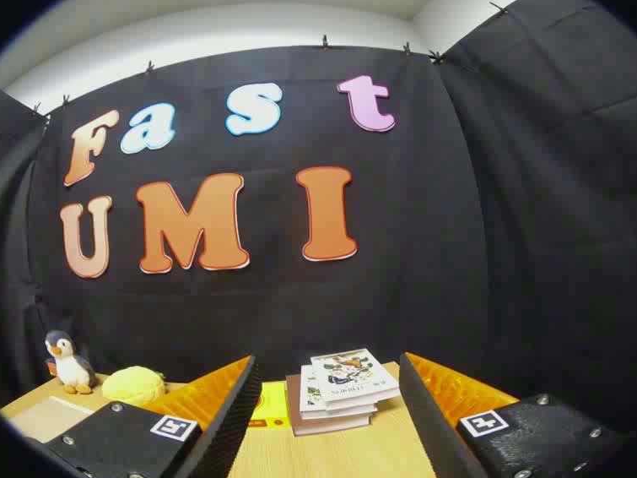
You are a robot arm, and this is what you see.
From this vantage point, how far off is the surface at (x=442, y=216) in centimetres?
Somewhere near 81.8 cm.
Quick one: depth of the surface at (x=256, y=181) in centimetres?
About 79.1 cm.
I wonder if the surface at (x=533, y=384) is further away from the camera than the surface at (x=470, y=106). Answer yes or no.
No.
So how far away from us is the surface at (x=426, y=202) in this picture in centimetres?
82.4 cm or so.
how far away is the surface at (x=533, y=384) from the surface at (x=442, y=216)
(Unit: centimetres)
Approximately 75.1 cm.
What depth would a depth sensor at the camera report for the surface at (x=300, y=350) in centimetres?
The depth is 75.8 cm.
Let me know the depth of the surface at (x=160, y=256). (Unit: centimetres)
It's 74.6 cm away.
